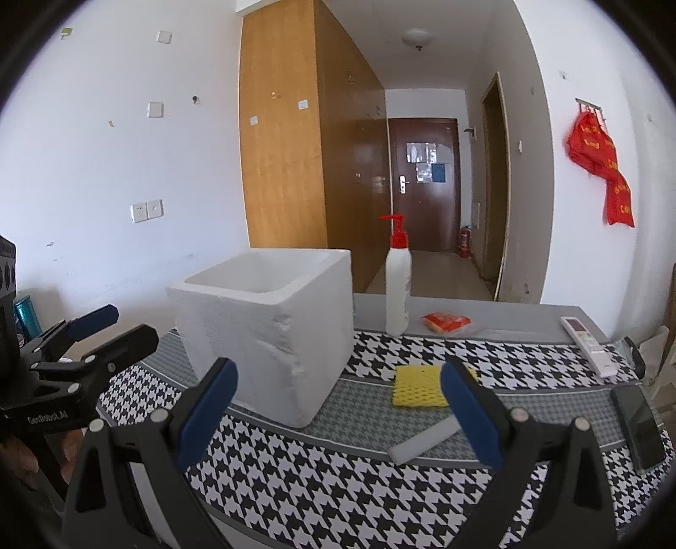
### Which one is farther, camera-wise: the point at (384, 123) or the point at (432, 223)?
The point at (432, 223)

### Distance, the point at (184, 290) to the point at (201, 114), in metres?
1.455 meters

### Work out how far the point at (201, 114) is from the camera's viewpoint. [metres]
1.087 meters

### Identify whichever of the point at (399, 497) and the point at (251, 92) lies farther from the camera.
The point at (251, 92)

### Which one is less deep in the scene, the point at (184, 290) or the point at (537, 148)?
The point at (184, 290)

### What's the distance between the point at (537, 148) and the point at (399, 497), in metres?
1.654 meters

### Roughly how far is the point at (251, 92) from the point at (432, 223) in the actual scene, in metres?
3.032 meters

